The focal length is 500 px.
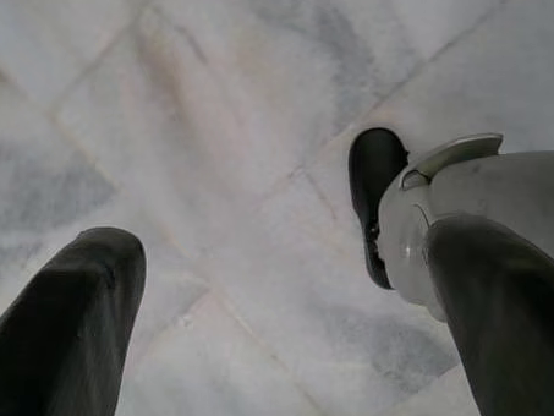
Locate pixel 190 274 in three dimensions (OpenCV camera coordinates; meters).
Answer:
(-0.115, 0.088, 0.653)

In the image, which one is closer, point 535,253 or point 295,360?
point 535,253

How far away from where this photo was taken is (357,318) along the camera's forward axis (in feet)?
2.09

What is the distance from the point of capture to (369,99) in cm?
60.0

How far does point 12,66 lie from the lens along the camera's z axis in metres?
0.64

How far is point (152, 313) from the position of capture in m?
0.67

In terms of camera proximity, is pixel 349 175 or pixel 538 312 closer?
pixel 538 312

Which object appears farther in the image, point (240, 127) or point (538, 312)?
point (240, 127)

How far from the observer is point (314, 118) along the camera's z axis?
0.61m

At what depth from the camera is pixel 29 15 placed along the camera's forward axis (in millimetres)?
627

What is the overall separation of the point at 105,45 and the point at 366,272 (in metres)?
0.43

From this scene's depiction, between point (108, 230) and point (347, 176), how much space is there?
21.02 inches

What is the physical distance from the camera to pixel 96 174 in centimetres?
64.6

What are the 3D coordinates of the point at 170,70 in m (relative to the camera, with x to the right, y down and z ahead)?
(-0.133, -0.172, 0.621)

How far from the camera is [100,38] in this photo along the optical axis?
24.55 inches

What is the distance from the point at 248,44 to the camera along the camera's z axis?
1.992ft

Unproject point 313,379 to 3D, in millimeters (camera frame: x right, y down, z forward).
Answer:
(48, 227, 654)

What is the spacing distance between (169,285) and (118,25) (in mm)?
340

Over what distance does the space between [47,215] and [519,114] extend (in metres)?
0.61

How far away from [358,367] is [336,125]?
311mm

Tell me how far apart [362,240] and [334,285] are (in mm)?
68
